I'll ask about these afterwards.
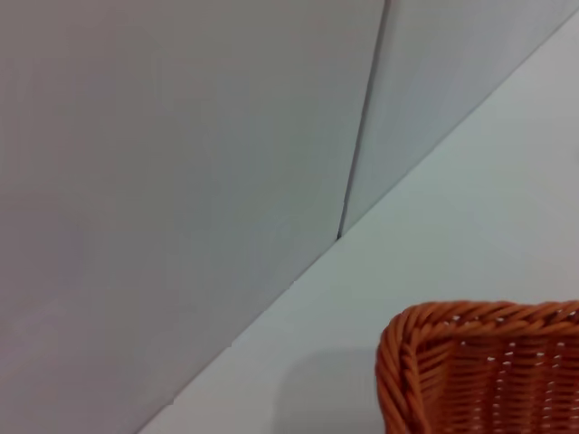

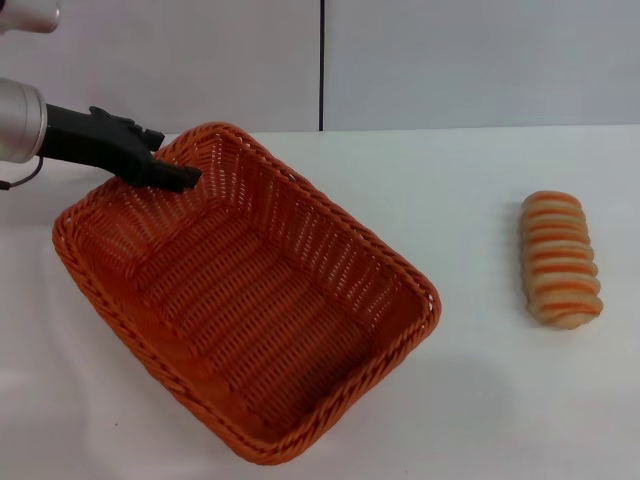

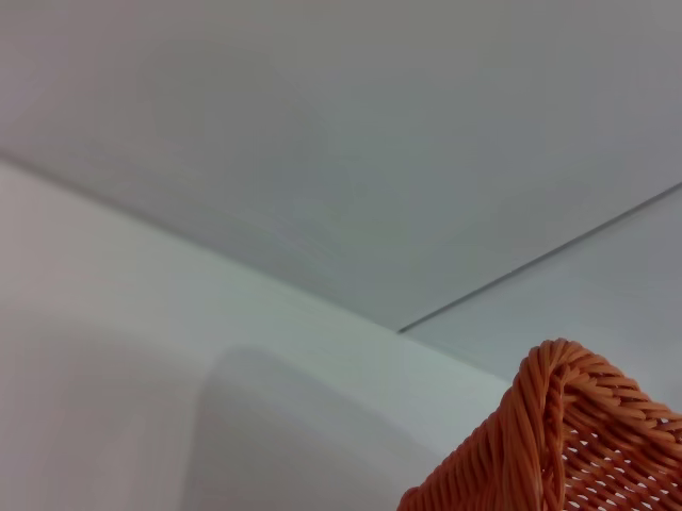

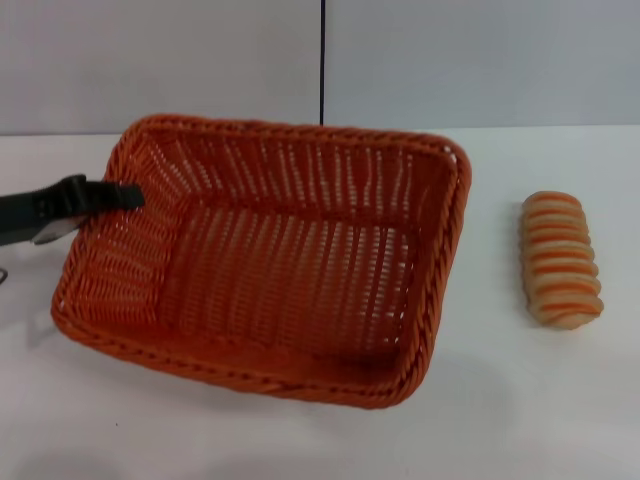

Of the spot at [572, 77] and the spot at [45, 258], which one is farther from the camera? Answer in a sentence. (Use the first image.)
Between the spot at [45, 258] and the spot at [572, 77], the greater distance from the camera belongs to the spot at [572, 77].
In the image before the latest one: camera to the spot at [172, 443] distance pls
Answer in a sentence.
In camera coordinates, the spot at [172, 443] has a depth of 11.6 inches.
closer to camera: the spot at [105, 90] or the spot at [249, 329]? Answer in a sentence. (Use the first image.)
Of the spot at [105, 90] and the spot at [249, 329], the camera is closer to the spot at [105, 90].
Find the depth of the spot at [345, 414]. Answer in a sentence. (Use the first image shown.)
From the lens, the spot at [345, 414] is about 12.2 inches away.
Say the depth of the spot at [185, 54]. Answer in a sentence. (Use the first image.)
The camera is separated from the spot at [185, 54] by 6.5 inches.
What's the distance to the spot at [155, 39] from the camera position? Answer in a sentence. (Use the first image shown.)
Seen from the camera, the spot at [155, 39] lies at a depth of 6.0 inches.
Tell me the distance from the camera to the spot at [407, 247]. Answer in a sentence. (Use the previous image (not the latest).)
The camera is separated from the spot at [407, 247] by 14.4 inches.
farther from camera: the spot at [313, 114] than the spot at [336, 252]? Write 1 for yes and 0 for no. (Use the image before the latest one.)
0
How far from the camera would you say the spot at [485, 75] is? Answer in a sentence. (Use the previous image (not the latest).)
Along the camera's viewing axis, the spot at [485, 75] is 10.6 inches out.
